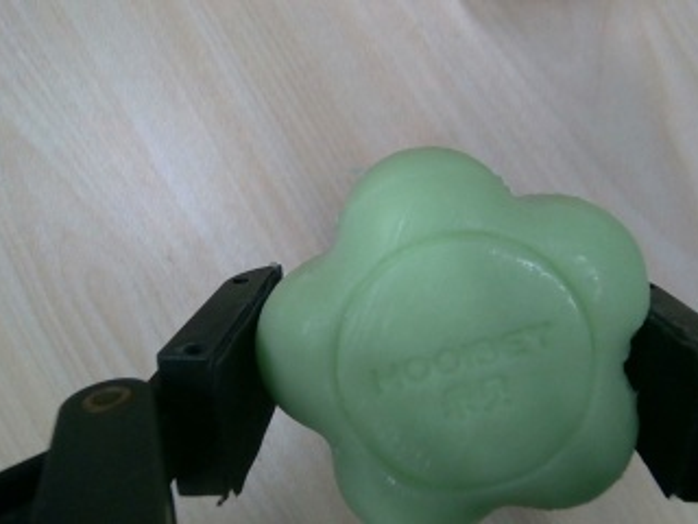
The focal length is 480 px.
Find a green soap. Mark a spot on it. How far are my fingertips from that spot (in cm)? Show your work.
Where the fingertips would meet: at (424, 298), depth: about 11.2 cm
Green soap: at (443, 335), depth: about 6.7 cm
Ahead = object depth - fingertip depth = 6.7 - 11.2 = -4.5 cm
Right of the fingertips: about -0.1 cm
Down from the fingertips: about 0.2 cm
Straight-line distance = sqrt(ahead^2 + right^2 + down^2) = sqrt((-4.5)^2 + (-0.1)^2 + 0.2^2) = 4.5 cm
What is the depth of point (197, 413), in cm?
6.7
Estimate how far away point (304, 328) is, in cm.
7.0
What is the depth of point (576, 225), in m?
0.071
